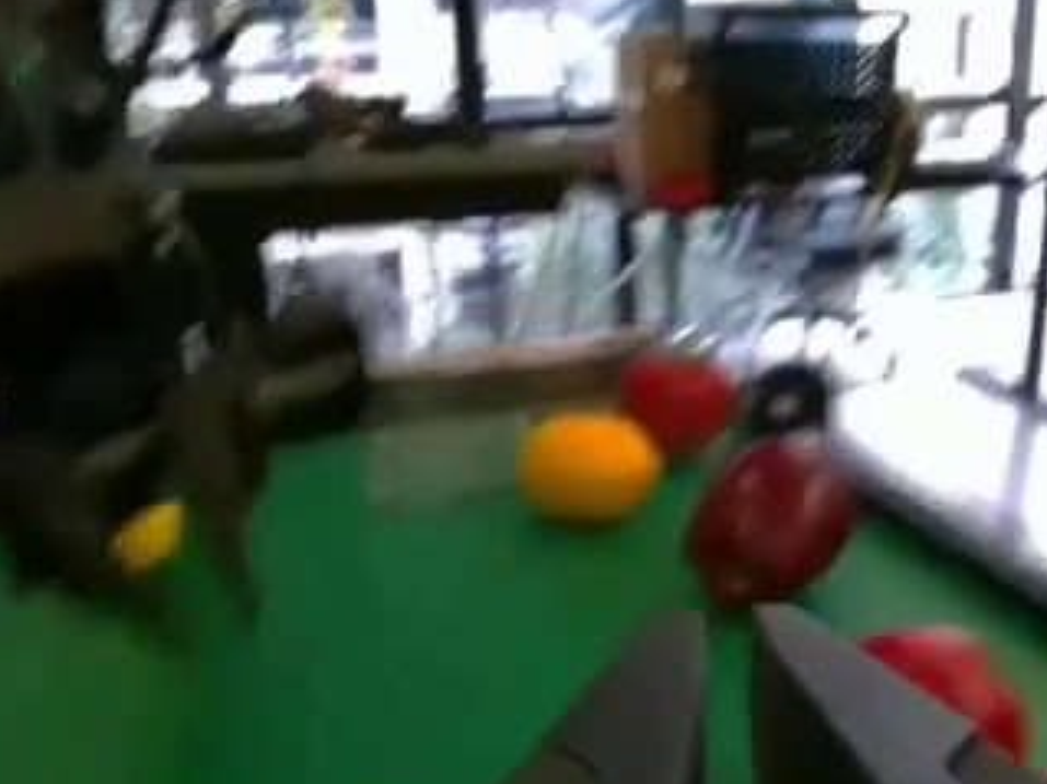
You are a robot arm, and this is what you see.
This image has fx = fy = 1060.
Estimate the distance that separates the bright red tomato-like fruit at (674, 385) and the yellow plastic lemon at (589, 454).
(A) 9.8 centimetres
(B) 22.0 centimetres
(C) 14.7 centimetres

(A) 9.8 centimetres

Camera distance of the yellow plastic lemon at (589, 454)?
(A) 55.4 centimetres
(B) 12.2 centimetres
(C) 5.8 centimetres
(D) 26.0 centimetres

(A) 55.4 centimetres

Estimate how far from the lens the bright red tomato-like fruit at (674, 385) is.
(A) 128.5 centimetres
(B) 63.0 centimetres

(B) 63.0 centimetres

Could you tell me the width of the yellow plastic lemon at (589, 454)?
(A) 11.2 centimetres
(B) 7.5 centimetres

(B) 7.5 centimetres

